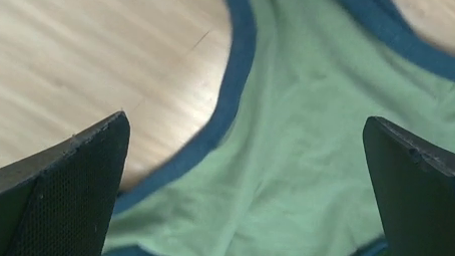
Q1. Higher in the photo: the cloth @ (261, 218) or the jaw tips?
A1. The jaw tips.

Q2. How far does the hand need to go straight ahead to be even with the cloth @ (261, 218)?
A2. Around 0.030 m.

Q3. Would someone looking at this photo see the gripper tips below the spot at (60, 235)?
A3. No.

